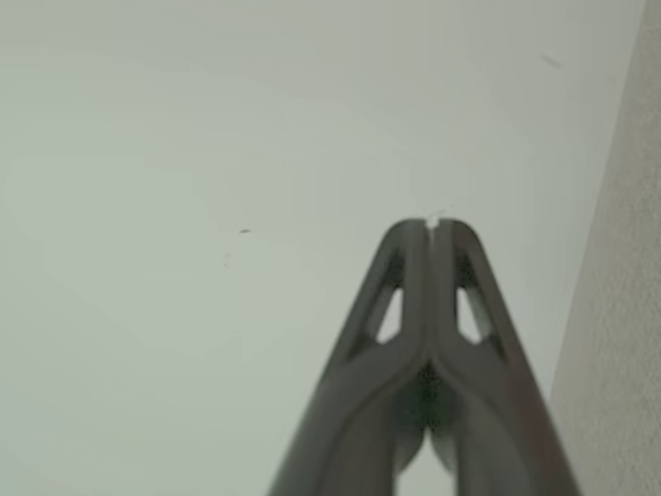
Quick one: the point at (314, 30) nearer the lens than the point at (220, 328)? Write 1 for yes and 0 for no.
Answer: 1
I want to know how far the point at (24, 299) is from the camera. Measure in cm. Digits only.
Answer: 53
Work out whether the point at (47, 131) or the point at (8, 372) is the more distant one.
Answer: point at (8, 372)
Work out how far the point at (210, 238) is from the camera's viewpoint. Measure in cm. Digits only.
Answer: 50
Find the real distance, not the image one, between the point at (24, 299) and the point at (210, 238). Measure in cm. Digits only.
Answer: 13
